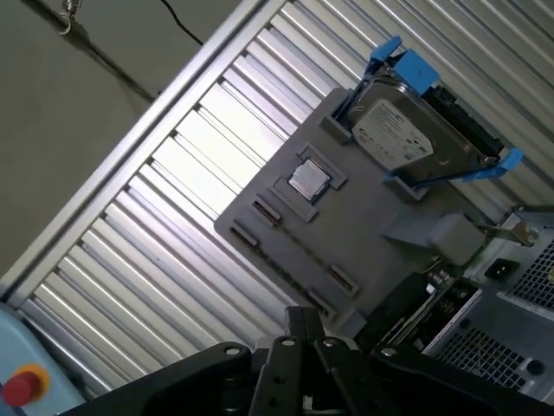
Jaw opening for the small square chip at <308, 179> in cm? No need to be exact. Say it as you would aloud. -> Three centimetres
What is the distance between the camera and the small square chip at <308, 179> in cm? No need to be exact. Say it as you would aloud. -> Thirty-six centimetres
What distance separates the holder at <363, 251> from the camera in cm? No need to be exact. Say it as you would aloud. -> Thirty-seven centimetres
